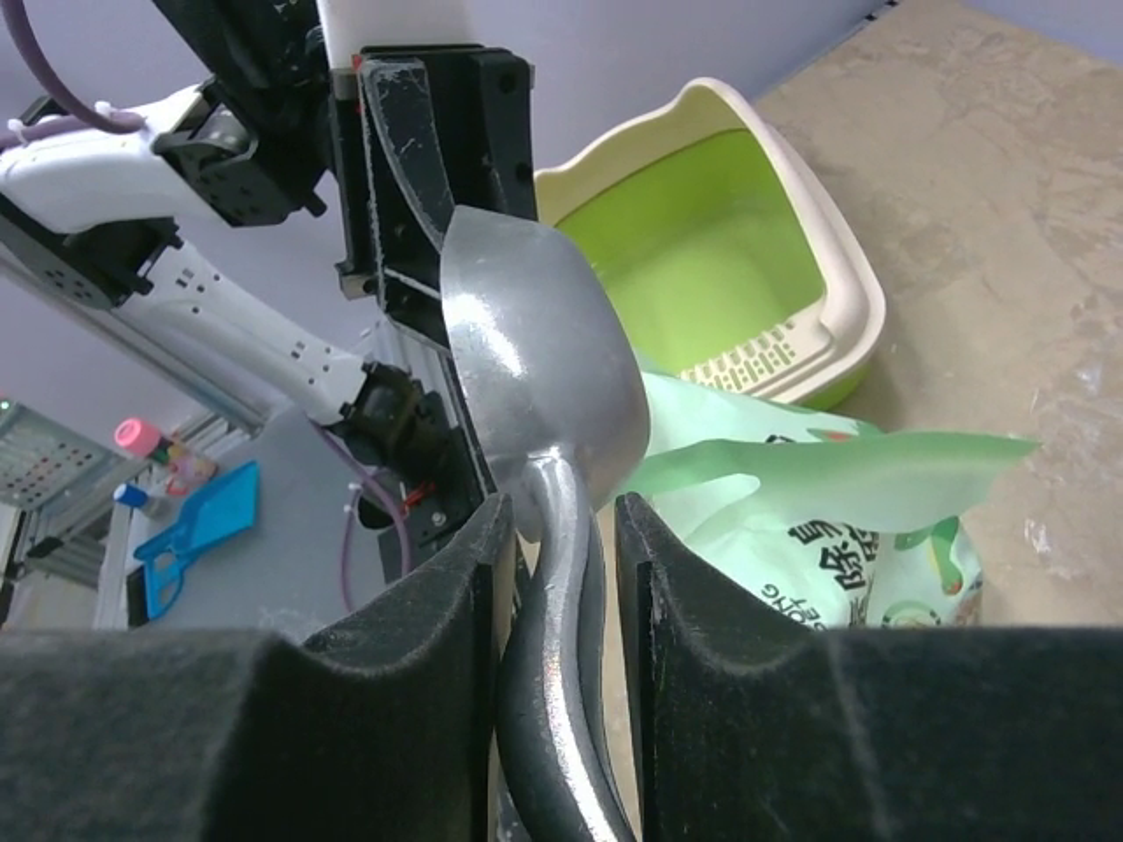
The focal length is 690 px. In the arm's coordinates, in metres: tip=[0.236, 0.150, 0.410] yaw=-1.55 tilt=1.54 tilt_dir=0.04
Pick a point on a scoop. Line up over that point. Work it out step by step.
Scoop: at (548, 372)
Where the gripper would land: (567, 503)
Error right in the image ≈ 0.001 m
Error up in the image ≈ 0.027 m
Image right, in the arm's axes = (cos(yaw), sin(yaw)) = (cos(-1.55), sin(-1.55)) = (0.021, -1.000)
Image up, in the arm's axes = (-sin(yaw), cos(yaw)) = (1.000, 0.021)
Move = error right × image right + error up × image up = 0.001 × (0.021, -1.000) + 0.027 × (1.000, 0.021) = (0.027, 0.000) m
New position = tip + move = (0.236, 0.150) + (0.027, 0.000) = (0.263, 0.150) m
Length of the move = √(0.027² + 0.000²) = 0.027 m
Lined up before the move (within 0.02 m)? 0.027 ≥ 0.02, so no
